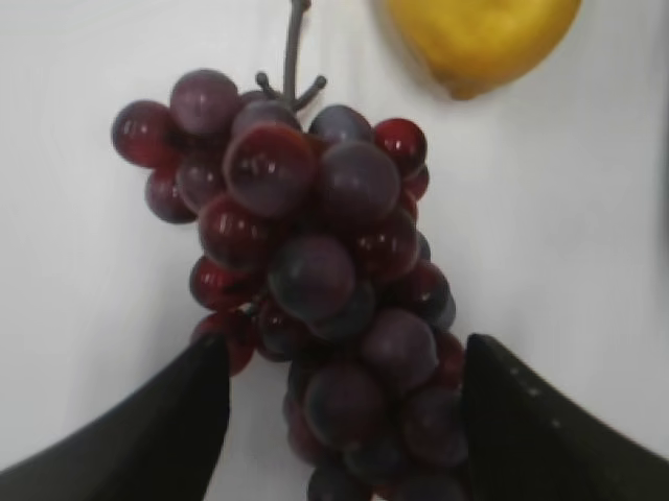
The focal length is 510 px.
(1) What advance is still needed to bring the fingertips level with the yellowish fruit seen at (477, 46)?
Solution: about 4.5 cm
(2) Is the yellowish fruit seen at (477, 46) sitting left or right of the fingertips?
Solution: right
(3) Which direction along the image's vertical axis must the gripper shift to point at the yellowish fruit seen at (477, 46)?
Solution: up
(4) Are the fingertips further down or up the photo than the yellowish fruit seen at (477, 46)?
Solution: down
